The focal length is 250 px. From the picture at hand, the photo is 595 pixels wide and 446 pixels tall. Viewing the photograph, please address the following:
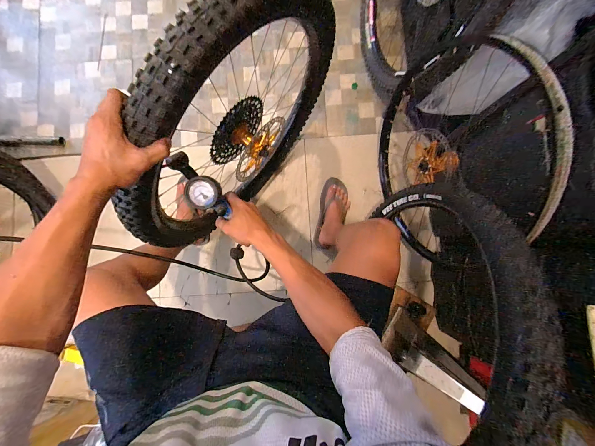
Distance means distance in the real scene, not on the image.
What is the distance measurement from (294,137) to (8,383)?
0.896 metres

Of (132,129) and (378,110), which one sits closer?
(132,129)

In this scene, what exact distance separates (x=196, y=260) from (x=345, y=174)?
2.224 ft

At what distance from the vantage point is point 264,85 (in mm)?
1119

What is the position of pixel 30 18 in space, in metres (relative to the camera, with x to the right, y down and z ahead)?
(-1.153, -0.885, 1.099)

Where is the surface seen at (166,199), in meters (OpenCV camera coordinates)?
(-0.283, -0.052, 0.551)

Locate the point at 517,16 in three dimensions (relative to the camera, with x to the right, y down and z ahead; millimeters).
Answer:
(488, -459, 563)

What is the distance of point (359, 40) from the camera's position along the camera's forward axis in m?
1.072

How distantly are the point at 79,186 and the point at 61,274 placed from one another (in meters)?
0.112

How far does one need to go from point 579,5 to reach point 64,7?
5.778ft

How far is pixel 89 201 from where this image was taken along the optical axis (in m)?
0.324

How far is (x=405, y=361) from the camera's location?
0.854m

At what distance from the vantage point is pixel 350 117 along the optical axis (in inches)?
41.30

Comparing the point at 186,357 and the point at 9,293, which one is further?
the point at 186,357

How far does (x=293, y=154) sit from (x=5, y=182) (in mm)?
1155

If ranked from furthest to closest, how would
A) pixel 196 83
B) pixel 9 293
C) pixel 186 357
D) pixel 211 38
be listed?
pixel 186 357
pixel 196 83
pixel 211 38
pixel 9 293

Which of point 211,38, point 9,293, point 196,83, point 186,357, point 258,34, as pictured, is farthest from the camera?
point 258,34

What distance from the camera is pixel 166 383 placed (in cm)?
46.4

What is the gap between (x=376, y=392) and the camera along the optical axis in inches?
10.60

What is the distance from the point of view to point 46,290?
275 mm

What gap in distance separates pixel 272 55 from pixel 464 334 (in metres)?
1.250

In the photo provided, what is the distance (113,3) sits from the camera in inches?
43.54
